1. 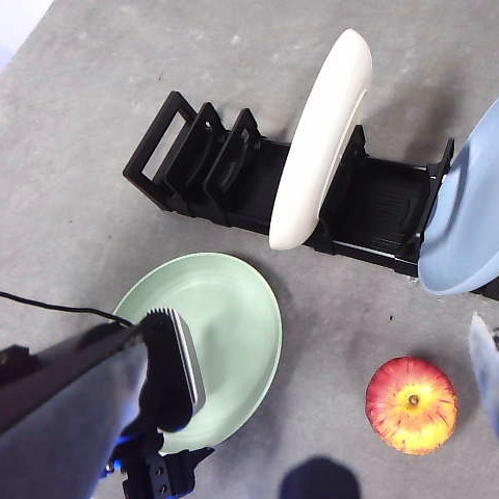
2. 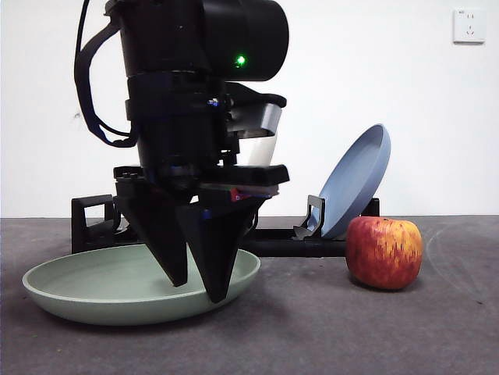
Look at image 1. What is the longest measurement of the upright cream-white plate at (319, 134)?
approximately 6.8 inches
